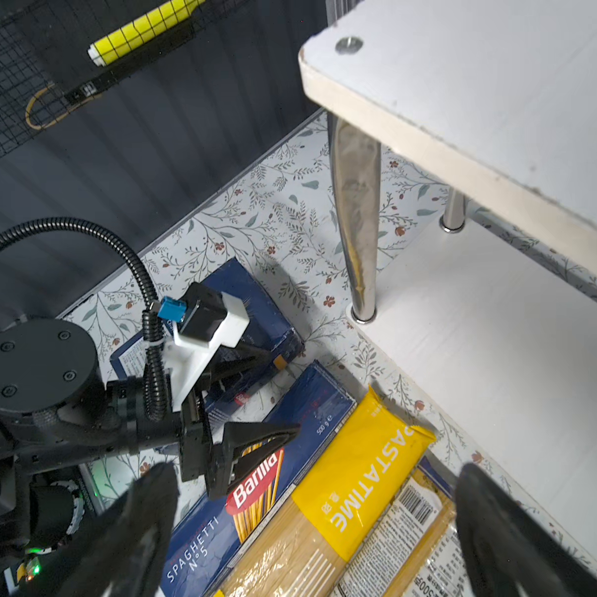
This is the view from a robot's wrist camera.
gripper-frame up/down to the wide Barilla box seen at <222, 525>: Down by 277 mm.
the wide Barilla box seen at <222, 525> side-to-side offset relative to the gripper: Left by 96 mm.
the wide Barilla box seen at <222, 525> forward separation from the jaw tips along the gripper's pointing direction: 149 mm.
